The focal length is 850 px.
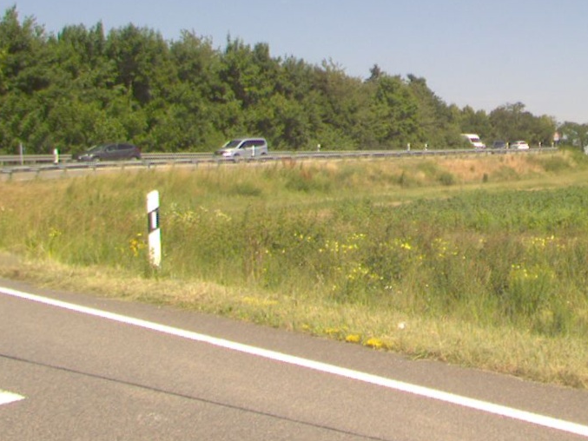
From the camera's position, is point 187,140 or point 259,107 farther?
point 259,107

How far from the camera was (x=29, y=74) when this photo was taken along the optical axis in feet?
190

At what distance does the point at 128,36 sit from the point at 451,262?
61791mm

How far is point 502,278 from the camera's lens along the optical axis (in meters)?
9.66

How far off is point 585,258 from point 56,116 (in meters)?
52.2

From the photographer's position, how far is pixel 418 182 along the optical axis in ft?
202

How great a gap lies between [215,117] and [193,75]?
4.10 meters

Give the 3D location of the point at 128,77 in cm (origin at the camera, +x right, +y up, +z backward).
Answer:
(-1331, 1145, -7282)

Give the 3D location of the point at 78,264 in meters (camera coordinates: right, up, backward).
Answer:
(-2.82, -0.53, -12.20)

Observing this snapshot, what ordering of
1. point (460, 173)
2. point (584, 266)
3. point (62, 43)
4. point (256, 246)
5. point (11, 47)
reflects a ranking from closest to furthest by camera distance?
point (584, 266) → point (256, 246) → point (11, 47) → point (62, 43) → point (460, 173)

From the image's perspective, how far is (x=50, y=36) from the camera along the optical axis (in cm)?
6185

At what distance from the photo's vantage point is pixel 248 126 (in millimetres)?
72937

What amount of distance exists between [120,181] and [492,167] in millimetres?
43975

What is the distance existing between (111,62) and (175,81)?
5.50 meters

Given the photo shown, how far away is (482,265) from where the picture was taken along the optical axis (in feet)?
32.2

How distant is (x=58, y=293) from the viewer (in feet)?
31.4

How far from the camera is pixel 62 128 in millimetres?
59210

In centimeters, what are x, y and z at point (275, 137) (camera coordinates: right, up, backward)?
(-142, 694, -7501)

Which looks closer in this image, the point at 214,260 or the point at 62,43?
the point at 214,260

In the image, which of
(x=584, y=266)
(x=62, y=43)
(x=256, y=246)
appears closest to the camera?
(x=584, y=266)

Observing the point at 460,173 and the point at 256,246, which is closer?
the point at 256,246

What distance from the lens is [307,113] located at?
8020 centimetres

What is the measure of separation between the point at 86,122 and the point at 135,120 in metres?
3.61
